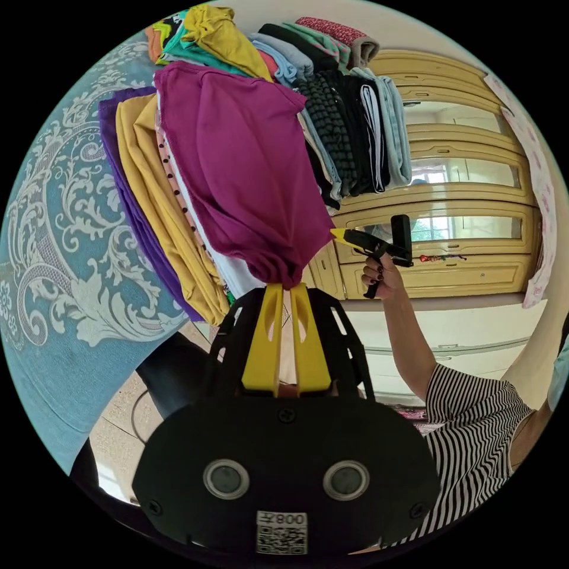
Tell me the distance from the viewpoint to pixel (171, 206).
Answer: It's about 6 in away.
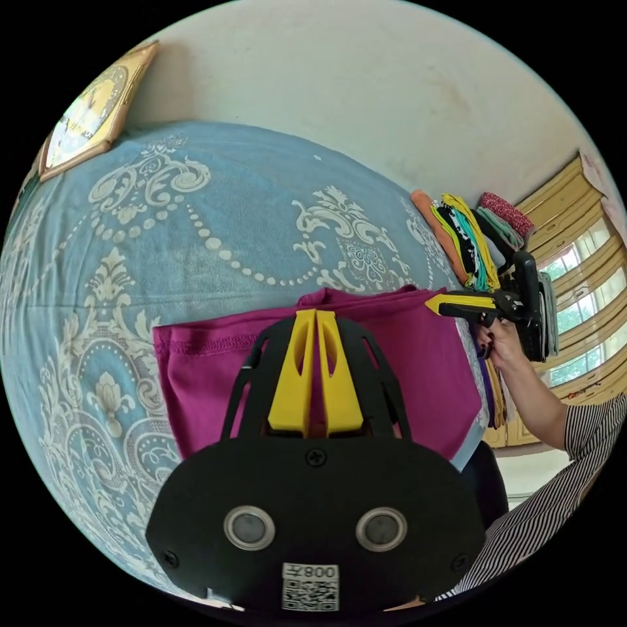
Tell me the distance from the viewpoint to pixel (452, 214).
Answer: It's about 25 in away.
